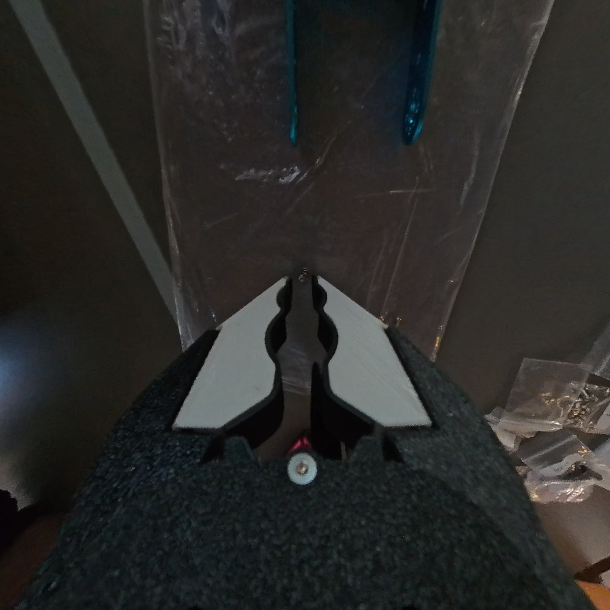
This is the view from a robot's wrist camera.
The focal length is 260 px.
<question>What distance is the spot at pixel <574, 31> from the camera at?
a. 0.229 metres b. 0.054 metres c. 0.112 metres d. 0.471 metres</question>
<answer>c</answer>
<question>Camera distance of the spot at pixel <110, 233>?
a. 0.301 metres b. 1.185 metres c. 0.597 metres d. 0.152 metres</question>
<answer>d</answer>
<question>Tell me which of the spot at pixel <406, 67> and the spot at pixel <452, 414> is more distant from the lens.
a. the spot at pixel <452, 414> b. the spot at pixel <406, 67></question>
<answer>b</answer>
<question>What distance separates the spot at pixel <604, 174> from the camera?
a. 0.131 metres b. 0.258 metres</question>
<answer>a</answer>
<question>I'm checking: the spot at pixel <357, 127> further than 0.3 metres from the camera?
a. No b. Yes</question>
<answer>a</answer>
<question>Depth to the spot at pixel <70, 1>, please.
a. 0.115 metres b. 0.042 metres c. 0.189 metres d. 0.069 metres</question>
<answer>a</answer>
